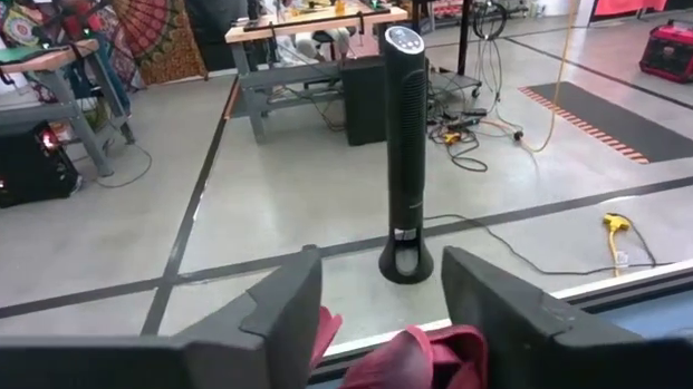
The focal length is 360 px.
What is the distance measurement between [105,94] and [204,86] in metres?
1.451

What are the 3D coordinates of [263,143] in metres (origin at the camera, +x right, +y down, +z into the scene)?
(-0.649, -0.403, 2.857)

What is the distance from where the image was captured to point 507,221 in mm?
1851

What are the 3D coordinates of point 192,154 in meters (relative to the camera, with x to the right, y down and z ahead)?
(-1.201, -0.312, 2.826)

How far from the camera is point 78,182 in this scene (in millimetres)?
2549

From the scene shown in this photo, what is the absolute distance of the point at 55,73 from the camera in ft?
7.642

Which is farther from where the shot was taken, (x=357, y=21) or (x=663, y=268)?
(x=357, y=21)

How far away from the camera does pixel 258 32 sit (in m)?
2.347

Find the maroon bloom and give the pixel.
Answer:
(438, 346)

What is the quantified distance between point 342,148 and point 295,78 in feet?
2.032

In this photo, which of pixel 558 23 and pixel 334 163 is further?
pixel 558 23

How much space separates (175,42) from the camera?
4.241 meters

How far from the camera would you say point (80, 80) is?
2688 mm

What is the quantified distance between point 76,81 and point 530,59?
421.0 cm

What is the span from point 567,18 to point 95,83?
570.0cm

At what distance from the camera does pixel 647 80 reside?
122.21 inches

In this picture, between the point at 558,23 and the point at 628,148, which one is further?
the point at 558,23

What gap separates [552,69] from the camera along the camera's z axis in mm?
3603
